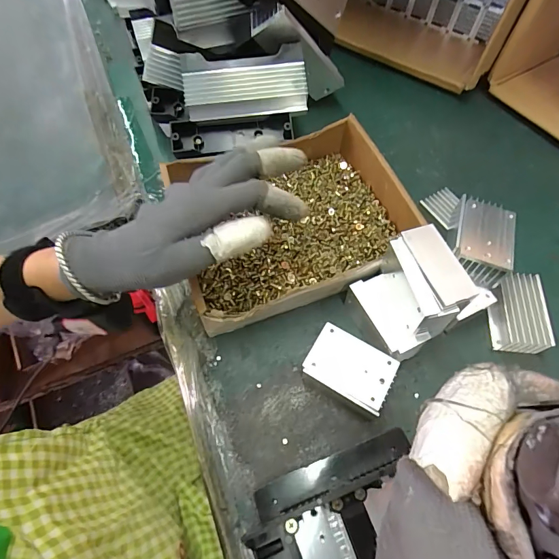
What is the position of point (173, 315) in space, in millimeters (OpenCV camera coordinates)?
(-99, 33, 363)

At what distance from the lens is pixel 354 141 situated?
401mm

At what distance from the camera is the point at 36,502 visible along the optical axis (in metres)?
0.217

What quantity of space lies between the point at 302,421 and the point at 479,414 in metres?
0.224

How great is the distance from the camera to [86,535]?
217 millimetres

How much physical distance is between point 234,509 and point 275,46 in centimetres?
42.1

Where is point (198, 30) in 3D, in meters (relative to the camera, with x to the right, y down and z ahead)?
(-0.091, -0.283, 0.415)

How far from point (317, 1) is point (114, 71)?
294mm

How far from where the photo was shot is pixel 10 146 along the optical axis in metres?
0.460

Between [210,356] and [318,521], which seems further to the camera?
[210,356]

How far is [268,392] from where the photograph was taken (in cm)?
33.0

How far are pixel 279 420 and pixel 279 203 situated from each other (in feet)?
0.582

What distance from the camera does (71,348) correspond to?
72.2 centimetres

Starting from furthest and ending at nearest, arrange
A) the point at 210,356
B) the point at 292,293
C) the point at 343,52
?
the point at 343,52, the point at 210,356, the point at 292,293

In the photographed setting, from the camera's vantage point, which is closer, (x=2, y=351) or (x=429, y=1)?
(x=429, y=1)

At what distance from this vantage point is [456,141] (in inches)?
17.70

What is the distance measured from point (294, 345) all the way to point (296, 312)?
0.108ft

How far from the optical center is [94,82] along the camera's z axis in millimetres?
503

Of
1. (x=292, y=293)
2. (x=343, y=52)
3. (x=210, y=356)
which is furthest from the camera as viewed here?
(x=343, y=52)

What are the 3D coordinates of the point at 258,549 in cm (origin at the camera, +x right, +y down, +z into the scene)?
(-1.3, 16.5, 24.6)

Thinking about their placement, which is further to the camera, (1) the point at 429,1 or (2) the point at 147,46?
(1) the point at 429,1

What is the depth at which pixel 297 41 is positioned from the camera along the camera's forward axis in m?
0.377

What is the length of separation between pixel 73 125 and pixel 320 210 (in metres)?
0.346
